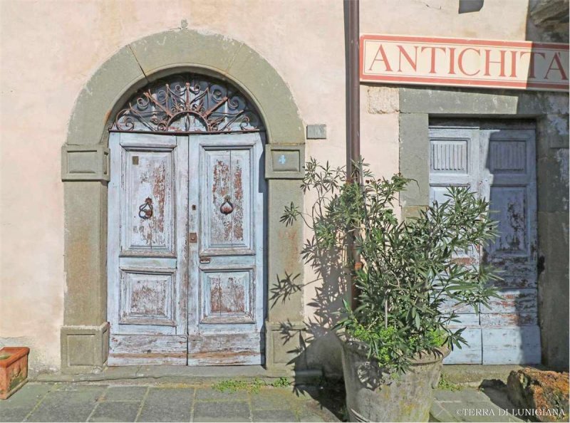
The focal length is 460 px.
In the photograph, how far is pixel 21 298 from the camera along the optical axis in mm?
3895

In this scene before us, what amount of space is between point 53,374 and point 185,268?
1396 millimetres

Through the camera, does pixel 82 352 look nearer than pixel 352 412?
No

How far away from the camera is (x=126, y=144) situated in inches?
160

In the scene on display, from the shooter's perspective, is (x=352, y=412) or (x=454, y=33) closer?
(x=352, y=412)

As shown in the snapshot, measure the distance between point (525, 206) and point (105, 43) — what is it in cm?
400

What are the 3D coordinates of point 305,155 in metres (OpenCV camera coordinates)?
(0.17, -0.48, 3.93)

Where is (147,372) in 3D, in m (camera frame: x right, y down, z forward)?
(-1.17, 1.37, 3.89)

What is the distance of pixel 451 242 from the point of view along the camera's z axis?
3100mm

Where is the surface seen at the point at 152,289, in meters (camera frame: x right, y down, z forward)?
(-1.19, 0.70, 4.12)

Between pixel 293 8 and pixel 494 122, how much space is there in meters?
2.08

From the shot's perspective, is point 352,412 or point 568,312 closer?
point 352,412

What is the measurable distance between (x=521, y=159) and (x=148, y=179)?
3.40m

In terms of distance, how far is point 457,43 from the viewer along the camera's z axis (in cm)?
395

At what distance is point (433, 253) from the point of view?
313 centimetres

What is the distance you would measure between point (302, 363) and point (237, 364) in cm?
60

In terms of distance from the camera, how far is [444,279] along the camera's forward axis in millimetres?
3150

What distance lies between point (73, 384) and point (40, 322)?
1.97 ft

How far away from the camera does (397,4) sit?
13.0ft

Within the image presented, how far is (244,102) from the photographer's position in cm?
410

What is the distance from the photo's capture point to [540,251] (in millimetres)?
4168
